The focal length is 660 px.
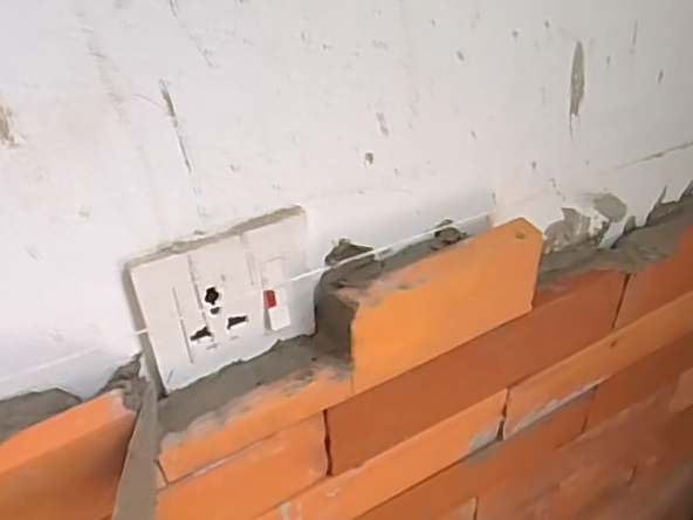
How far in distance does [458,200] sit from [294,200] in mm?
106

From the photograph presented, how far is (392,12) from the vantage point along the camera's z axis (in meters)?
0.289

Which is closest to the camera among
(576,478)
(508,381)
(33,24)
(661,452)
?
(33,24)

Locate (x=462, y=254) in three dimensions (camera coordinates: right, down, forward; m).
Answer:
(0.064, -0.003, 0.359)

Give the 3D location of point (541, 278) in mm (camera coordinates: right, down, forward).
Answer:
(130, 12, 440)

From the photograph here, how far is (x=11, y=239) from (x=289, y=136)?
12.2 centimetres

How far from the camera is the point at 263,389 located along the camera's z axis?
335mm

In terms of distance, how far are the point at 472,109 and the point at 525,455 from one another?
30.9 centimetres

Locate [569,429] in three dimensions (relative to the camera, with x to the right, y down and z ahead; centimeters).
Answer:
(18.5, 14.0, 54.7)

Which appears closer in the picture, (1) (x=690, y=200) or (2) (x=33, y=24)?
(2) (x=33, y=24)

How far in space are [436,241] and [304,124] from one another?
0.114 m

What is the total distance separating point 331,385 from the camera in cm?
35.0

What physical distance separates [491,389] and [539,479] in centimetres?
18.1

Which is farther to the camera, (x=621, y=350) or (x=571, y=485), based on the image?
(x=571, y=485)

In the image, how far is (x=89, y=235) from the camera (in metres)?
0.275

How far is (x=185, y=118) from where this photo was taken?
0.878 feet

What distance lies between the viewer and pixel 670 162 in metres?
0.466

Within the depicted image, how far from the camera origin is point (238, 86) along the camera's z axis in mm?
271

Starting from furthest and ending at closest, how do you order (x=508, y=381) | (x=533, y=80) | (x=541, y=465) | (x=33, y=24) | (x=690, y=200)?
(x=541, y=465) → (x=690, y=200) → (x=508, y=381) → (x=533, y=80) → (x=33, y=24)

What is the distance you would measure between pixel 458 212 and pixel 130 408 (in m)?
0.205

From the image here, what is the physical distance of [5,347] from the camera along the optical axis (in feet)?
0.925

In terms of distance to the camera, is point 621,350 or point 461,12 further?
point 621,350

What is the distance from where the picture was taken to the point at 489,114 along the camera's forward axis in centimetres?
35.0
